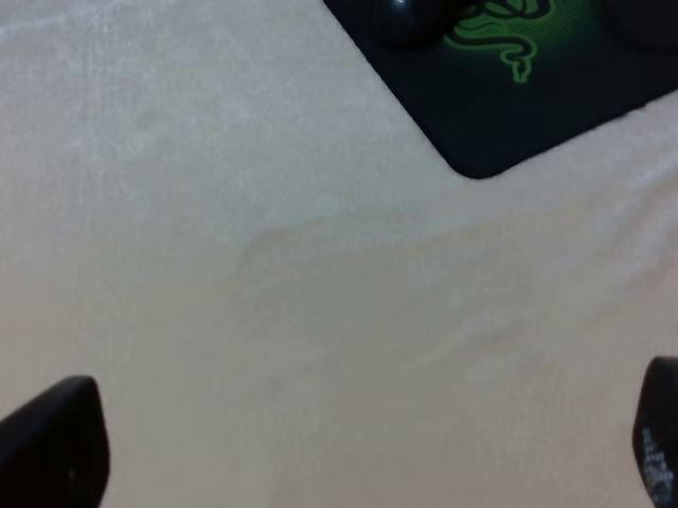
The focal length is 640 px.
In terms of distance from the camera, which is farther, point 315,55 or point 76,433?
point 315,55

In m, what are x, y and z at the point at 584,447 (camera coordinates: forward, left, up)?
(0.334, -0.123, -0.098)

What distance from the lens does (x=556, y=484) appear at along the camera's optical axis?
0.325 m

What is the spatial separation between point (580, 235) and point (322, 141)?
17.6 cm

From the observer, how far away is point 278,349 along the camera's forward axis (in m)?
0.362

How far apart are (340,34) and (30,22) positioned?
238 millimetres

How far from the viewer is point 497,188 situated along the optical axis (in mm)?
414

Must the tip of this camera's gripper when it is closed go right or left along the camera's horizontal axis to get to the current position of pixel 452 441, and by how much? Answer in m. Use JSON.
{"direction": "right", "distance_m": 0.053}

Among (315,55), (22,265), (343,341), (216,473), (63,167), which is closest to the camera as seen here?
(216,473)

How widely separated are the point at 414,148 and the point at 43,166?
0.245 meters

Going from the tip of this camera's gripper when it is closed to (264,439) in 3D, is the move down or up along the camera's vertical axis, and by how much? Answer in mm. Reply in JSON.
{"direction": "down", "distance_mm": 65}

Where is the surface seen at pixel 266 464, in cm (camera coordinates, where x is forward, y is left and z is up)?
(33.1, 4.0, -10.6)

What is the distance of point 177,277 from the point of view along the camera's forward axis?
38.5 cm

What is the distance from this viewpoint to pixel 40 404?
0.101m

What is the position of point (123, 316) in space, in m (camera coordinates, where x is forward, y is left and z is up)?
(0.373, 0.128, -0.034)

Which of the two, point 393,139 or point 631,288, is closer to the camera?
point 631,288

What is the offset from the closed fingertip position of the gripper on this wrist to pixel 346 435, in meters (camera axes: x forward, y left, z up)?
(0.214, 0.002, -0.063)

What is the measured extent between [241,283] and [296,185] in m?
0.077

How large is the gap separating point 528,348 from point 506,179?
117 millimetres

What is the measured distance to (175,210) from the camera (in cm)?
40.9

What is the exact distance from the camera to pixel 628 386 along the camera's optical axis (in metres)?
0.349

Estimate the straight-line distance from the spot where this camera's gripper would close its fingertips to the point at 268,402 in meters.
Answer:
0.233

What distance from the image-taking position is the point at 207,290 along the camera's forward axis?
0.381 metres

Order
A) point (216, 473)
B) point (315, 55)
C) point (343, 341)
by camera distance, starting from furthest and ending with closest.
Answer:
point (315, 55), point (343, 341), point (216, 473)

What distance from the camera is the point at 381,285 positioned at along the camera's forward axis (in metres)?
0.381

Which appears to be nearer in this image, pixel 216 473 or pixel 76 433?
pixel 76 433

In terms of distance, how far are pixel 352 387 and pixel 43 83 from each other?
1.035ft
